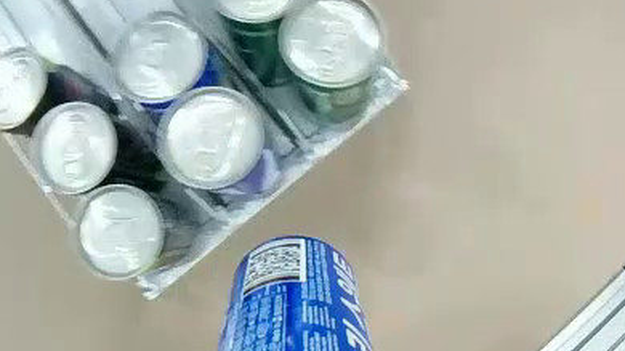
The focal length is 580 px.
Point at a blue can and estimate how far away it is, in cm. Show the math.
Position in the image: (164, 60)
Edge pixels: (120, 85), (204, 38)
Apparent span = √((204 − 120)² + (85 − 38)²) = 96 px
Real span ≈ 5.0 cm
Distance = focal length × real span / apparent span = 580 × 5.0 / 96 = 30.2 cm
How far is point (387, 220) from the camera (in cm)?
41.7
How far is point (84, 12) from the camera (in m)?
0.43
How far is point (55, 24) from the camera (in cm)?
43.2
